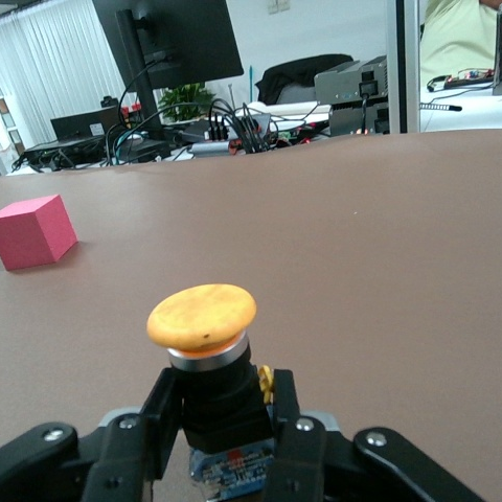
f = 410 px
(1) To pick up the orange-capped push-button, how wide is it across?
Solution: 3.6 cm
(2) Which sits closer to the camera, the red cube or the orange-capped push-button, in this frame?
Solution: The orange-capped push-button
